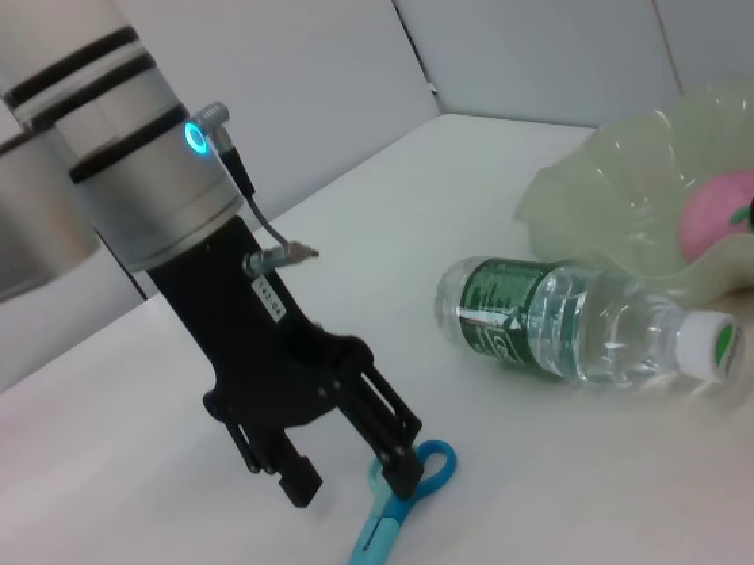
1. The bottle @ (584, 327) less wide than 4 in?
Yep
